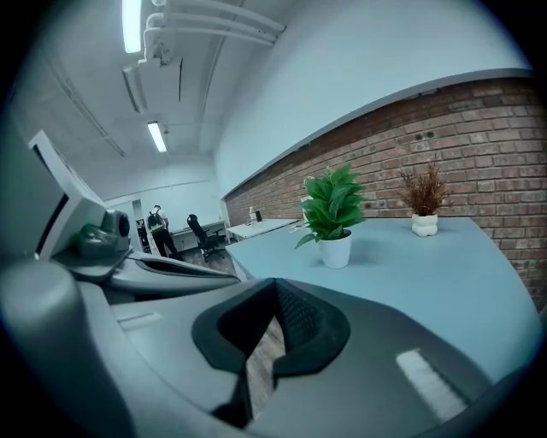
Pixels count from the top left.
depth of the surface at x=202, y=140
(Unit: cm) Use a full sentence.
The distance between the lens and the surface at x=202, y=140 is 300.3 centimetres.
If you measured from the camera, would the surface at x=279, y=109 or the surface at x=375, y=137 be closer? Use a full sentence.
Measured from the camera, the closer of the surface at x=279, y=109 and the surface at x=375, y=137 is the surface at x=375, y=137.
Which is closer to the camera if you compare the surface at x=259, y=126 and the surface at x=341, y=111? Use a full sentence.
Out of the surface at x=259, y=126 and the surface at x=341, y=111, closest to the camera is the surface at x=341, y=111.
